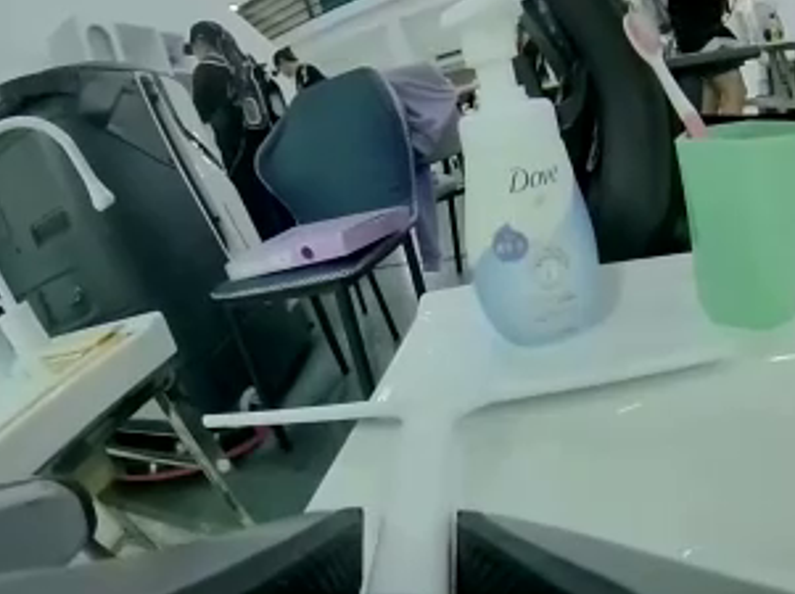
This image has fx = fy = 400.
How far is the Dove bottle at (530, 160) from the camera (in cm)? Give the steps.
Physical size ≈ 4.8 cm
Opposite edges: (466, 177), (566, 152)
Size in pixels = sqrt((566 - 466)^2 + (177 - 152)^2) = 103 px
Depth = focal length * physical size / size in pixels = 400 * 4.8 / 103 = 18.6 cm
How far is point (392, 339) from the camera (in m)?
1.340
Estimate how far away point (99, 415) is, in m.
0.362
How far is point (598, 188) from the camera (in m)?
0.330
